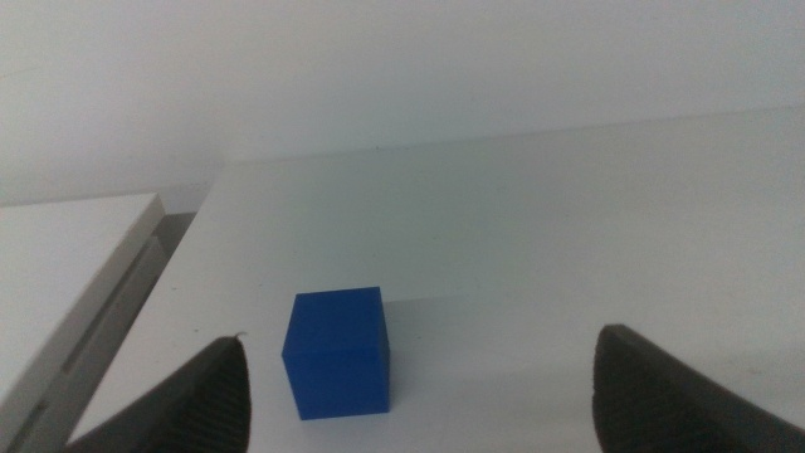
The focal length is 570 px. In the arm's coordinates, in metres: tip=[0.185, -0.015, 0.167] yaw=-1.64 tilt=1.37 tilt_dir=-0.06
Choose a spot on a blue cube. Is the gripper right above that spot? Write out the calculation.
Blue cube: pixel (337, 350)
Where the gripper would land: below the picture
Offset right in the picture ≈ -0.042 m
Offset up in the picture ≈ 0.125 m
Picture right, in the arm's axes = (cos(yaw), sin(yaw)) = (cos(-1.64), sin(-1.64)) = (-0.069, -0.998)
Picture up, in the arm's axes = (-sin(yaw), cos(yaw)) = (0.998, -0.069)
Move = offset right · picture right + offset up · picture up = -0.042 · (-0.069, -0.998) + 0.125 · (0.998, -0.069) = (0.128, 0.033) m
Target = tip + move = (0.185, -0.015) + (0.128, 0.033) = (0.313, 0.018) m
Distance to move = √(0.128² + 0.033²) = 0.132 m
Lined up (within 0.02 m)? 0.132 ≥ 0.02, so no
